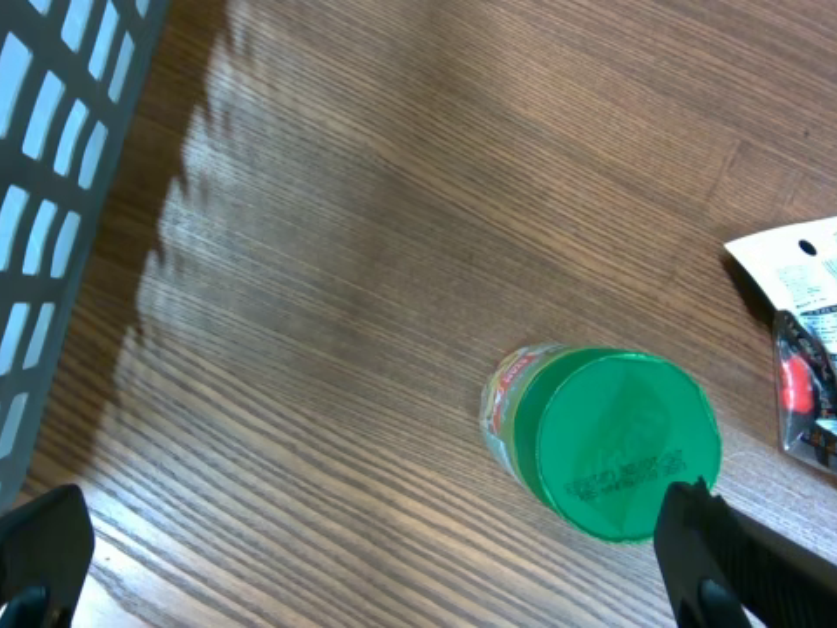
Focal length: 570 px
With x increasing toward the image's left edge, which of the small packet seen at <806, 262> or the green jar seen at <597, 424> has the smaller x?
the small packet

If this photo were rotated 180 degrees, which would then sit nearer the top edge, the small packet seen at <806, 262> or the green jar seen at <597, 424>?
the green jar

Nudge the green jar seen at <597, 424> a little leftward in the picture: are the small packet seen at <806, 262> and the green jar seen at <597, 424> then further apart or closer together?
further apart

